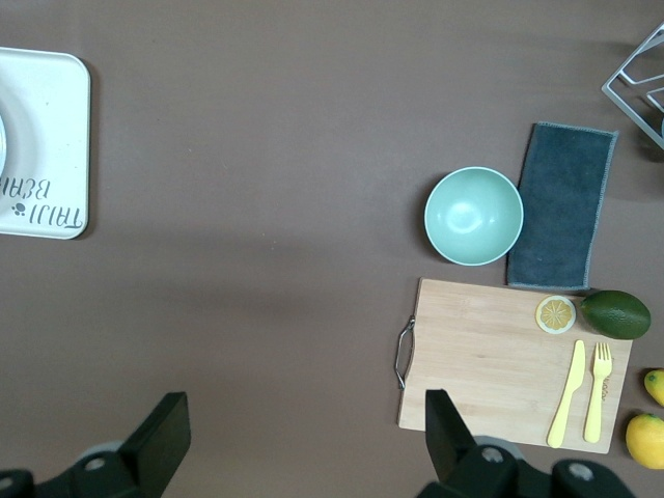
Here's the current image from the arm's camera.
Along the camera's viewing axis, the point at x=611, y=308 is 53.8 cm out.
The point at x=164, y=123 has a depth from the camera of 58.2 cm.
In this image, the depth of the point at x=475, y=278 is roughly 60.1 cm.
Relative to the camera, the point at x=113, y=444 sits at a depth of 63.8 cm.
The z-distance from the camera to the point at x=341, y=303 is 60.8 cm.
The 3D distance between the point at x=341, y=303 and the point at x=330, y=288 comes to 2.8 cm.
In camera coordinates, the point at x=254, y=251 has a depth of 60.1 cm.
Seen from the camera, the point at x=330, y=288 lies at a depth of 60.6 cm.
